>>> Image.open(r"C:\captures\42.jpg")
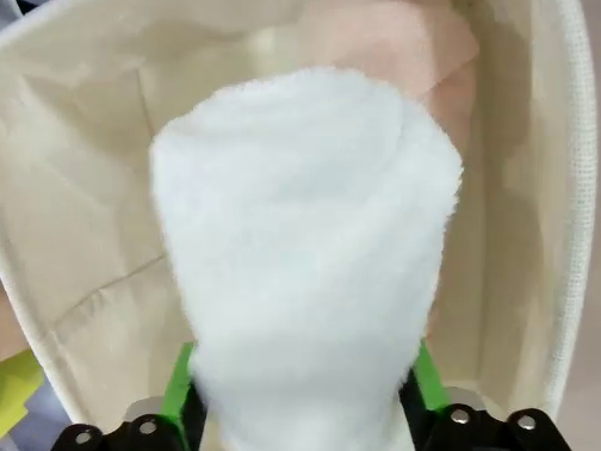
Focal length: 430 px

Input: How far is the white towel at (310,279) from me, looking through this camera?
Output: 10.1 cm
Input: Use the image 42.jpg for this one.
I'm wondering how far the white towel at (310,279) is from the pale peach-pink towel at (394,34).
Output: 10.1 cm
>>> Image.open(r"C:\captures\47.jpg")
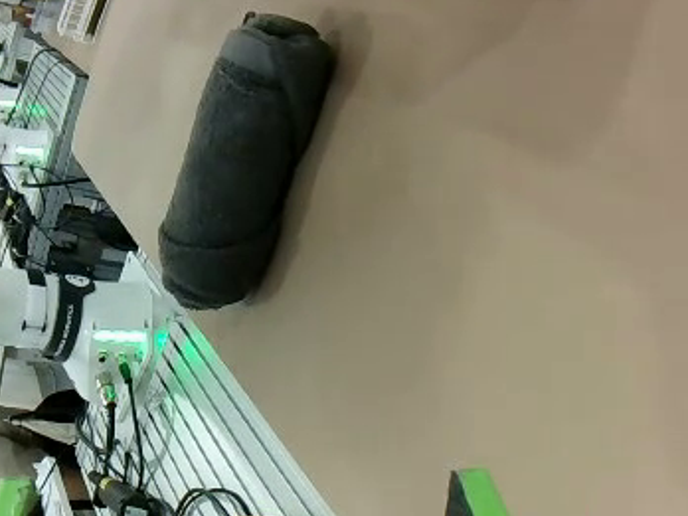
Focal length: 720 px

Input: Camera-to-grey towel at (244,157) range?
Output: 47.0 cm
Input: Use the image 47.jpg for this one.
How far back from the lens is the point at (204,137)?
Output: 47.4 cm
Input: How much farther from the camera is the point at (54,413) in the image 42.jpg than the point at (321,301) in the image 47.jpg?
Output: 139.9 cm
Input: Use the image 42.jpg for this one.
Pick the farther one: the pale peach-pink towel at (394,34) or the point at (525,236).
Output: the point at (525,236)
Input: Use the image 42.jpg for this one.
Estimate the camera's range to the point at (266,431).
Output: 12.2 cm
